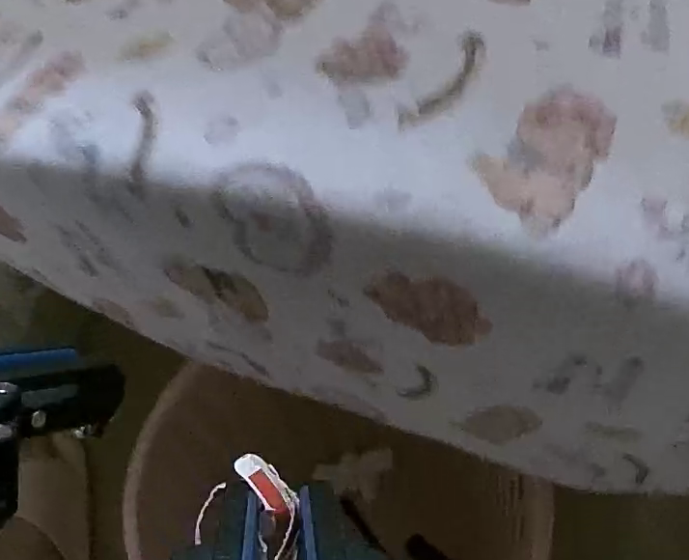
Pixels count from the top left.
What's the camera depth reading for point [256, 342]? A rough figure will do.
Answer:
22 centimeters
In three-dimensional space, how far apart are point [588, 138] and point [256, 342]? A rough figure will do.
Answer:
14 centimeters
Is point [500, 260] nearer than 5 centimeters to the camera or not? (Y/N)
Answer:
N
